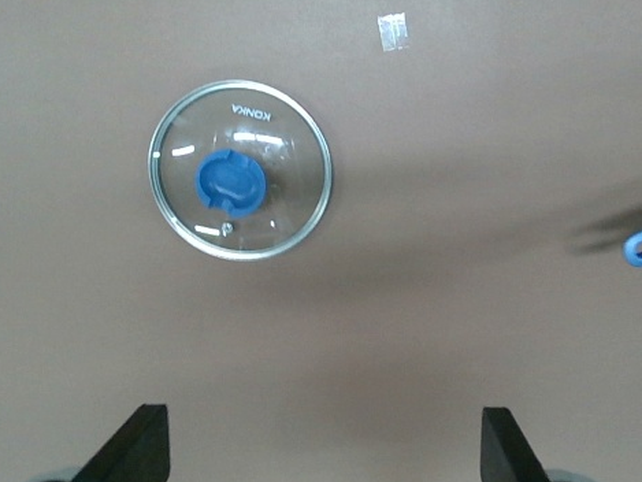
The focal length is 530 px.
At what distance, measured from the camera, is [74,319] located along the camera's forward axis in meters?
0.56

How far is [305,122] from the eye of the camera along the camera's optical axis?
49.0cm

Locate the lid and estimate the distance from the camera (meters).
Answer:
(241,171), 0.456 meters

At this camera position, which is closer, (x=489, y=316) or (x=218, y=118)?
(x=218, y=118)

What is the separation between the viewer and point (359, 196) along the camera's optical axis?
509mm

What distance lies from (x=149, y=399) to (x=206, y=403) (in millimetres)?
60

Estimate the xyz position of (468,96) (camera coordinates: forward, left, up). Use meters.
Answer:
(0.476, -0.137, 0.134)

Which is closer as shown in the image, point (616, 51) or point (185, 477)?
point (616, 51)

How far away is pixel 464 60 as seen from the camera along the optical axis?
1.531 feet

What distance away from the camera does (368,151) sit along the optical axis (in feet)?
1.63

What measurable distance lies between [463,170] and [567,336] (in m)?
0.21

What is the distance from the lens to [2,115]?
1.665 feet

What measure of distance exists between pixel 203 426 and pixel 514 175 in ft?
1.38

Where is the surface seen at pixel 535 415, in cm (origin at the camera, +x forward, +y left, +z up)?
(56.7, -23.3, -18.9)

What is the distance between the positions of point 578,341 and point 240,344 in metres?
0.35

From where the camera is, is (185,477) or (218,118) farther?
(185,477)

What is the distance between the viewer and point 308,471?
0.60 m

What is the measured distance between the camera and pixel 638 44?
1.483 ft
